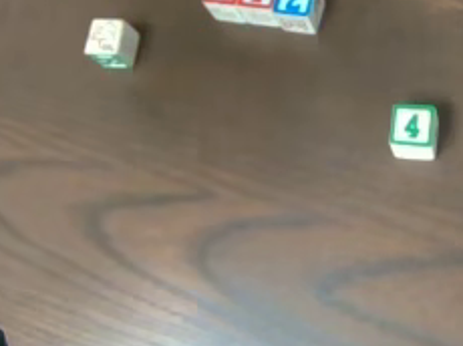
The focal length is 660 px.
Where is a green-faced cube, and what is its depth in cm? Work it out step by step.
Pixel: (413, 129)
Opposite edges: (413, 105), (413, 159)
Apparent size = 159 − 105 = 54 px
Physical size ≈ 3.7 cm
Depth = focal length × physical size ÷ apparent size = 660 × 3.7 ÷ 54 = 45.2 cm
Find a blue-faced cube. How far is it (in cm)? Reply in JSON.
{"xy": [300, 3], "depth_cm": 49.2}
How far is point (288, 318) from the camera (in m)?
0.451
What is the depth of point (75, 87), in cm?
55.1
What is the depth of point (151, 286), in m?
0.480
